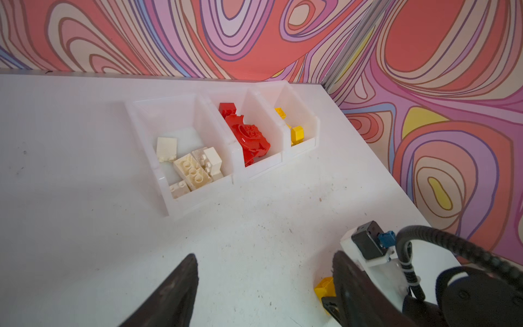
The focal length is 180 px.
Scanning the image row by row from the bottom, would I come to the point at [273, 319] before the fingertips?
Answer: yes
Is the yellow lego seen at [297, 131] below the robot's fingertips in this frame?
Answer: no
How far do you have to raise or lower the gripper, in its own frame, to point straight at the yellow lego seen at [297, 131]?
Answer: 58mm down
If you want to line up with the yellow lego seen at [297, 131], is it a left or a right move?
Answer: right
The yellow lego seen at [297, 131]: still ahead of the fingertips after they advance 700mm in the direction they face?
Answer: no
